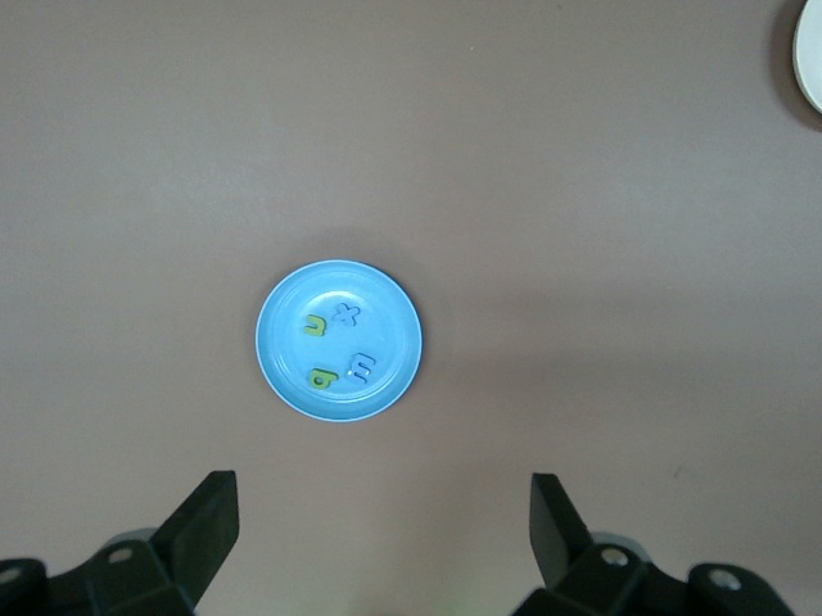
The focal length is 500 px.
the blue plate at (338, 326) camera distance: 615 millimetres
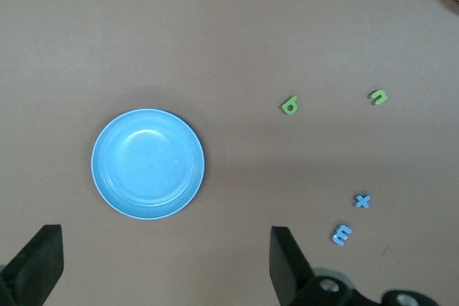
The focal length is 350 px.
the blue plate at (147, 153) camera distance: 639 millimetres
